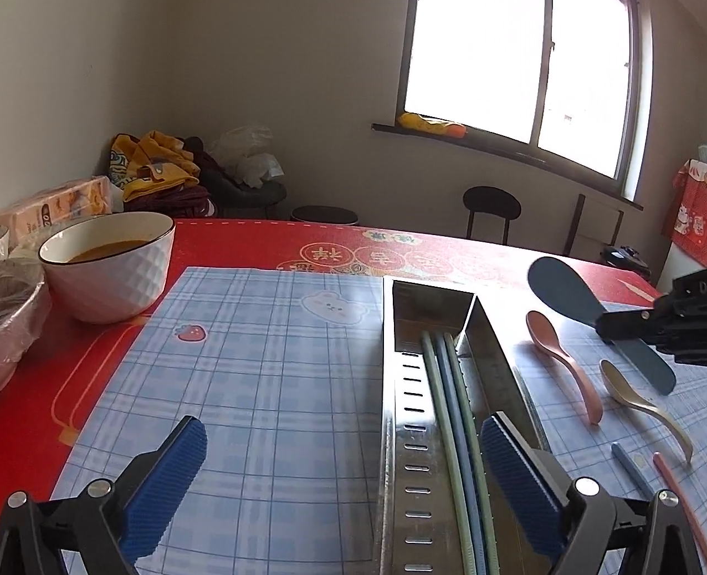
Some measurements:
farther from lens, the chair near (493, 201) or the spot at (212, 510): The chair near (493, 201).
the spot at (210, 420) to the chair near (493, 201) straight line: 130.2 cm.
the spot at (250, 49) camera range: 97.7 cm.
